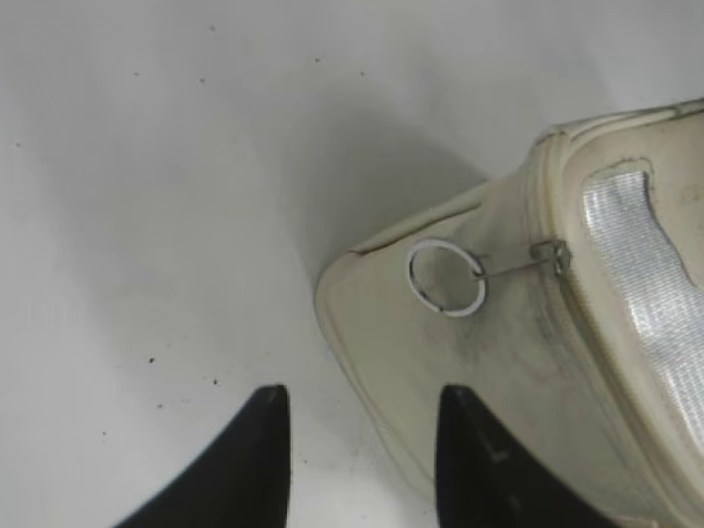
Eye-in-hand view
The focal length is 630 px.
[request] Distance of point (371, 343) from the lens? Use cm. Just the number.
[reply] 28.0
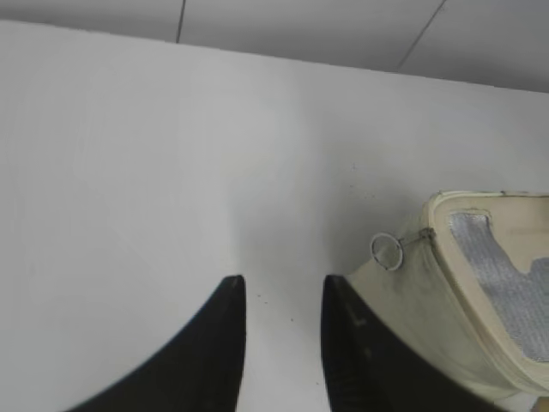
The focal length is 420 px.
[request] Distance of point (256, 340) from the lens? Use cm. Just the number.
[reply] 35.2
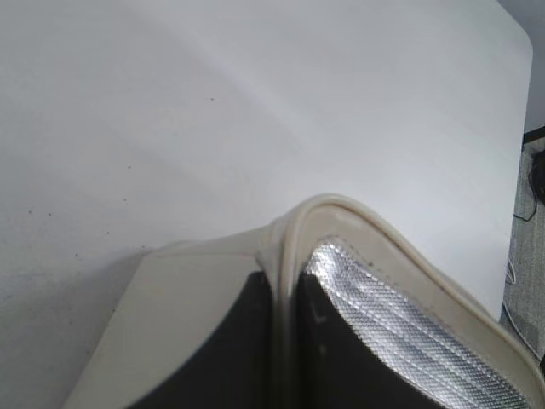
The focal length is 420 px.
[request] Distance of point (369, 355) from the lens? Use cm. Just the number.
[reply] 7.7
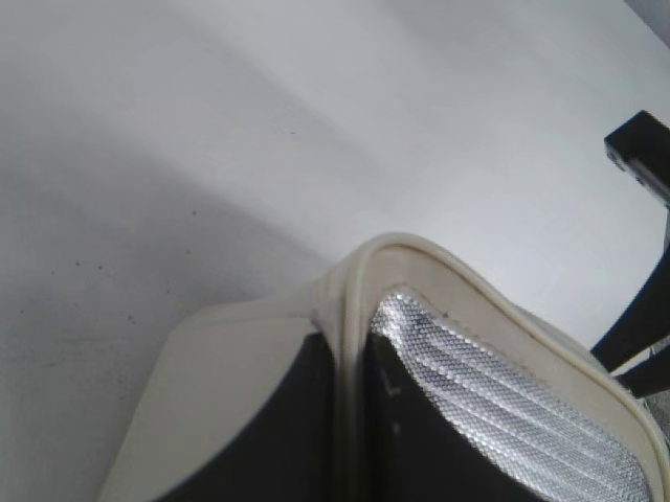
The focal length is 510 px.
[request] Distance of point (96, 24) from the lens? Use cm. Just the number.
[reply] 25.9
